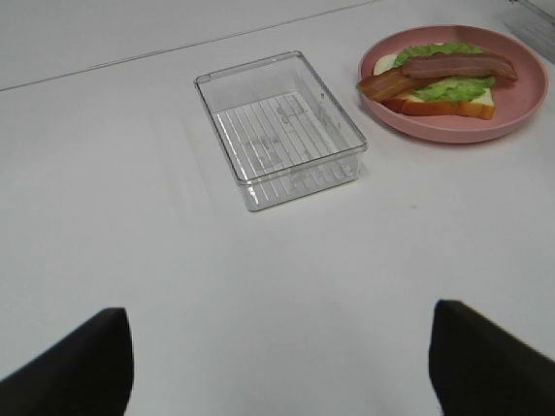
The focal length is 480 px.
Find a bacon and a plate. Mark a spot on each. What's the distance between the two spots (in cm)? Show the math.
Bacon: at (438, 65), depth ≈ 54.0 cm
Plate: at (519, 99), depth ≈ 54.7 cm
Difference across the image ≈ 10.1 cm
Depth difference = 54.7 - 54.0 = 0.7 cm
Total distance = √(difference across the image² + depth difference²) = √(10.1² + 0.7²) = 10.1 cm
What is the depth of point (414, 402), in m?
0.343
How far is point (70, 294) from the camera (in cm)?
42.5
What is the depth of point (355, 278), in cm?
41.6
